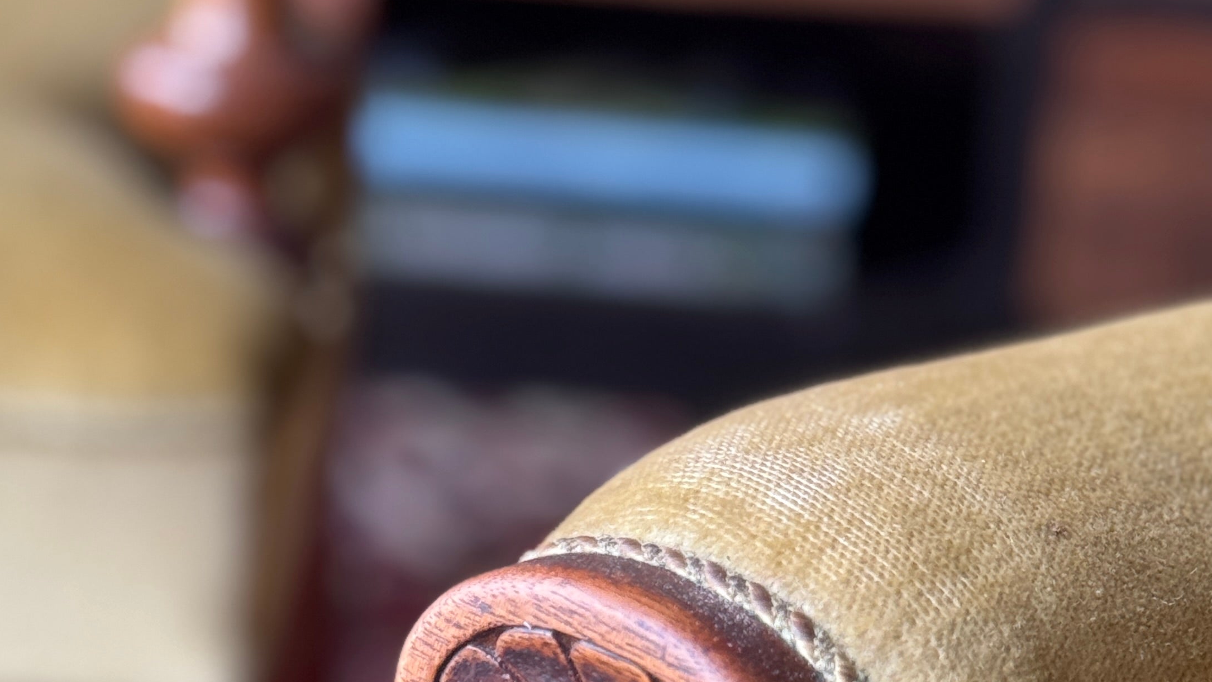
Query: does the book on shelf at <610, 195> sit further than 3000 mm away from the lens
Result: nope
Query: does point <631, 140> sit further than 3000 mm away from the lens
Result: nope
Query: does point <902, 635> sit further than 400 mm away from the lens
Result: yep
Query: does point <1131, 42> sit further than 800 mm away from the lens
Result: yep
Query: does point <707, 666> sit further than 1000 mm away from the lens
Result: nope
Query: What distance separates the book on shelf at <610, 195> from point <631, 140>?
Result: About 3.3 cm apart.
